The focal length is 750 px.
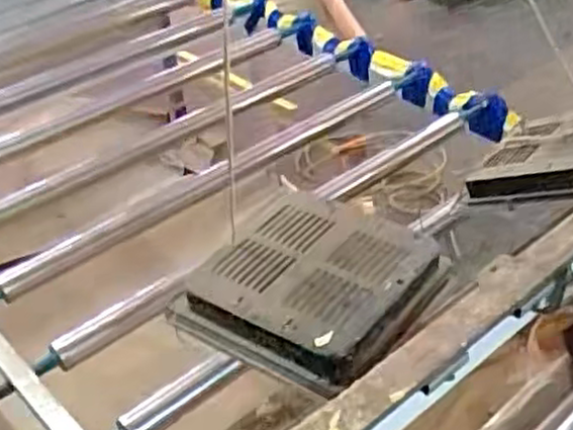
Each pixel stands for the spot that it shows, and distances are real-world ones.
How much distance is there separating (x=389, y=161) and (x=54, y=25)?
141.7 cm

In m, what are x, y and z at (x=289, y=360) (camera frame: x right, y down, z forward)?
(0.004, 0.183, 0.919)

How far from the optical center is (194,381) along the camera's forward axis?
4.445 ft

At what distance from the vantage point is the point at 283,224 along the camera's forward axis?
3.639 feet

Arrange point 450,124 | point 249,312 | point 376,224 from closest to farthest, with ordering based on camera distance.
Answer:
point 249,312, point 376,224, point 450,124

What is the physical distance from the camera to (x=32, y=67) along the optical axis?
255.1cm

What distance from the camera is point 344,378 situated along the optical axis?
894mm

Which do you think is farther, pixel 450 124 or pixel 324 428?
pixel 450 124

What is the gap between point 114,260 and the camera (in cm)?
229.6

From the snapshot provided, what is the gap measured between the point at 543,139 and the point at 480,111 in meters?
0.826

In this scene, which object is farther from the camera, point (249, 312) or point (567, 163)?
point (567, 163)

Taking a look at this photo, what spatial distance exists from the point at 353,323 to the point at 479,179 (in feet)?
1.856

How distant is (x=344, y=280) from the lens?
0.976 meters

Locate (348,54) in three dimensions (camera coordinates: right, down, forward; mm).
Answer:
(187, -471, 2291)

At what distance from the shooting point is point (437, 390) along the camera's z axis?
930 millimetres

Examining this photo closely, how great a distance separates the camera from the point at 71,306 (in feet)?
7.670

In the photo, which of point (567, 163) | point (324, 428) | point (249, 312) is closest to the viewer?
point (324, 428)

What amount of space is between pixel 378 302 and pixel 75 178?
49.87 inches

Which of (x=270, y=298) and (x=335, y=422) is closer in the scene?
(x=335, y=422)

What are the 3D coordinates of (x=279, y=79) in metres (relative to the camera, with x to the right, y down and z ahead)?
(-0.019, -0.416, 2.409)

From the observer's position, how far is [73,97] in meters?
2.389

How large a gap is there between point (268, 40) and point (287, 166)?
0.646 metres

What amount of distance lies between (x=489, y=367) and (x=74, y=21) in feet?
6.147
